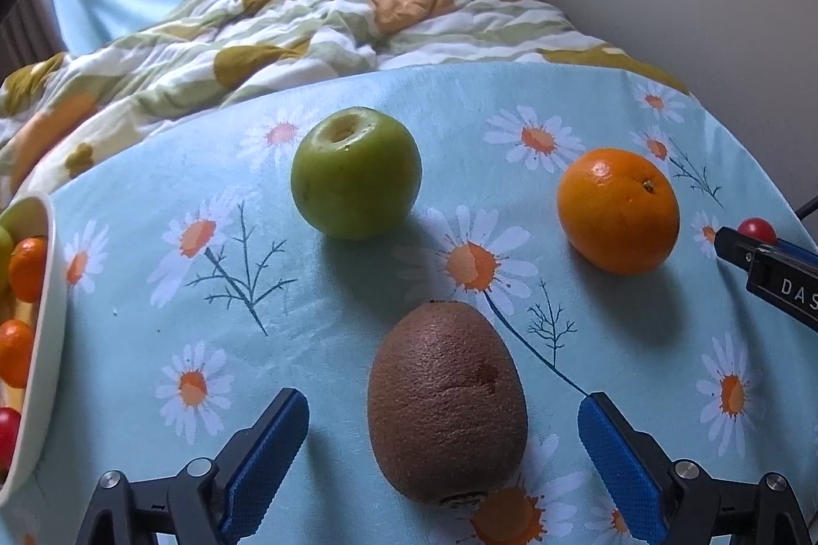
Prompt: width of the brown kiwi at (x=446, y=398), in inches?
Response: 1.9

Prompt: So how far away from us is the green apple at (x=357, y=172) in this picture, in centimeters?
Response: 11.5

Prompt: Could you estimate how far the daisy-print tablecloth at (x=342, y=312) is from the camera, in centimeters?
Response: 13.8

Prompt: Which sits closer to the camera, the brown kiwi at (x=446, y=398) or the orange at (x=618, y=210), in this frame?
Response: brown kiwi

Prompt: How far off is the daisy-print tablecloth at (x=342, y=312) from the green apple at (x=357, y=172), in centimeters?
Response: 5.5

